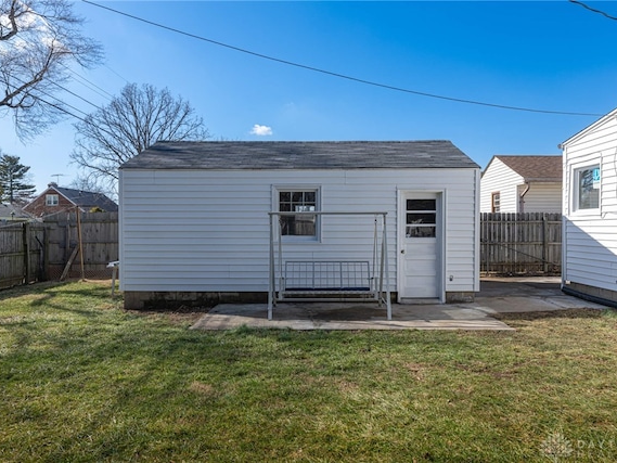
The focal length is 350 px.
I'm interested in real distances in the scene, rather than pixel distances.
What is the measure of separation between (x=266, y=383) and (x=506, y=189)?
15.8m

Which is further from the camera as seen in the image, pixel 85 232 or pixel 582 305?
pixel 85 232

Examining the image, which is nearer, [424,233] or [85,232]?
[424,233]

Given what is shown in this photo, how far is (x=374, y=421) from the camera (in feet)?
8.98

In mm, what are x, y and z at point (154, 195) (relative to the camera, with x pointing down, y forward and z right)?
(-718, 7166, -3090)

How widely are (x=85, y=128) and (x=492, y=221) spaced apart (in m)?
22.8

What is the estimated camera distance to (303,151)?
823cm

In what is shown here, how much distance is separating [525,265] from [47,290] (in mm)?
13833

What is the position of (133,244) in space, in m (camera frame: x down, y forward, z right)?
(0.26, 7.18, -3.51)

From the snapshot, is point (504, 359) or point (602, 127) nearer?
point (504, 359)

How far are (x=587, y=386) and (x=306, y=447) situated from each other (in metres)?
2.78

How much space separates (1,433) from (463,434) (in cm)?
338

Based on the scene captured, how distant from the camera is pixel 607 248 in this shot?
687 cm

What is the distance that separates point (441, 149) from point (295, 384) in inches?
257

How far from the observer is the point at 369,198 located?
713 cm

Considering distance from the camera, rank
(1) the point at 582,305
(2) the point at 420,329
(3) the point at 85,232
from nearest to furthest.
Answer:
1. (2) the point at 420,329
2. (1) the point at 582,305
3. (3) the point at 85,232

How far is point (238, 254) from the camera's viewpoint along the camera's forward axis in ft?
23.5

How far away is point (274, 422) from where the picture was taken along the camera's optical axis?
2.73 meters

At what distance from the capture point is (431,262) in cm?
720

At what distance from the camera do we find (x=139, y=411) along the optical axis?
114 inches

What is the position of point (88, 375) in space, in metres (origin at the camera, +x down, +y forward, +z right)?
(1.47, 3.63, -2.23)

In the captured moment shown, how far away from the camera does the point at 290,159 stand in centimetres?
757

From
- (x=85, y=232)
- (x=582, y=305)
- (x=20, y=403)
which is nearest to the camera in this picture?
(x=20, y=403)
